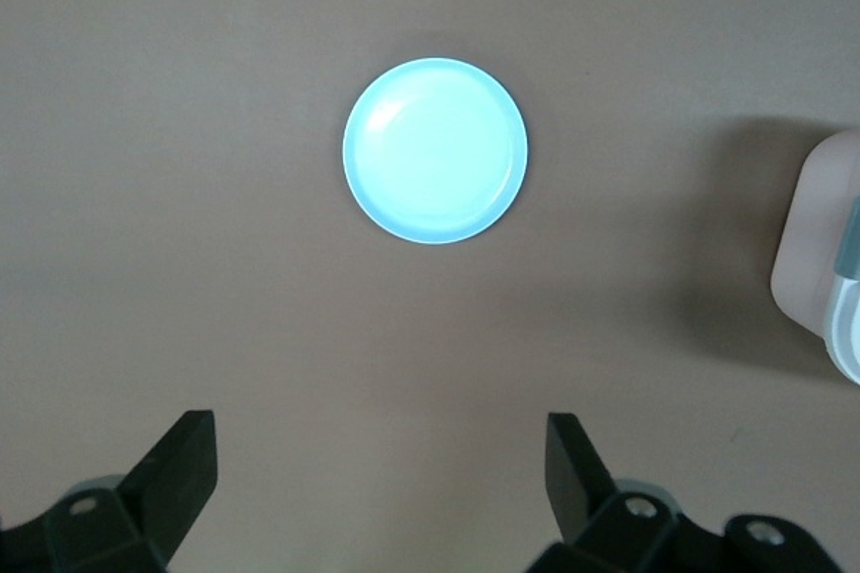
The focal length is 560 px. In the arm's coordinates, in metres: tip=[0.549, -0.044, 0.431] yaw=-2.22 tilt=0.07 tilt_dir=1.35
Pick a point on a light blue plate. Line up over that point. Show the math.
Light blue plate: at (435, 138)
Where the gripper would land: (432, 244)
Offset right in the picture ≈ 0.003 m
Offset up in the picture ≈ 0.109 m
Picture right, in the arm's axes = (cos(yaw), sin(yaw)) = (cos(-2.22), sin(-2.22)) = (-0.605, -0.797)
Picture up, in the arm's axes = (-sin(yaw), cos(yaw)) = (0.797, -0.605)
Move = offset right × picture right + offset up × picture up = 0.003 × (-0.605, -0.797) + 0.109 × (0.797, -0.605) = (0.085, -0.068) m
New position = tip + move = (0.549, -0.044) + (0.085, -0.068) = (0.634, -0.112) m
Distance to move = √(0.085² + (-0.068)²) = 0.109 m
Lined up to begin with (within 0.02 m)? 0.109 ≥ 0.02, so no
